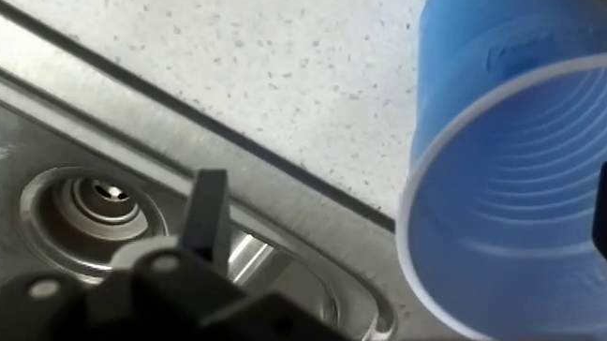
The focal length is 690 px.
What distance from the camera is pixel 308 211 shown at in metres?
0.315

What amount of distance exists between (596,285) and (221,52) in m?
0.158

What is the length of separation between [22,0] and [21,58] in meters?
0.027

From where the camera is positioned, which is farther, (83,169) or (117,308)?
(83,169)

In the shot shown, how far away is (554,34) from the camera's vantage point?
157 mm

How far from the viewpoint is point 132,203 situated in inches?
19.41

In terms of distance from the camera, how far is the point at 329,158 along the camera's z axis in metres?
0.297

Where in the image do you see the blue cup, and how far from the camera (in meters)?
[494, 24], 0.178 meters

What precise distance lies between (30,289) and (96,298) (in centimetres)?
1.3

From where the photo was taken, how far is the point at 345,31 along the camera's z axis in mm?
262

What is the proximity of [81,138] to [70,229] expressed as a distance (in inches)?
8.73

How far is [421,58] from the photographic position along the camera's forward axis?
21.6cm

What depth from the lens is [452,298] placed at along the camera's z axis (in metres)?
0.183

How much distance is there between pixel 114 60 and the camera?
27.7 cm

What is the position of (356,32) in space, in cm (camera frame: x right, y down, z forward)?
(2.0, -5.3, 26.2)

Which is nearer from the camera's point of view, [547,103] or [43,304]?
[43,304]

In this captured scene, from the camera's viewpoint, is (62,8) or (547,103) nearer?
(547,103)

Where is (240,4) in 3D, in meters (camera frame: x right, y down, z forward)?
(-0.024, -0.064, 0.259)
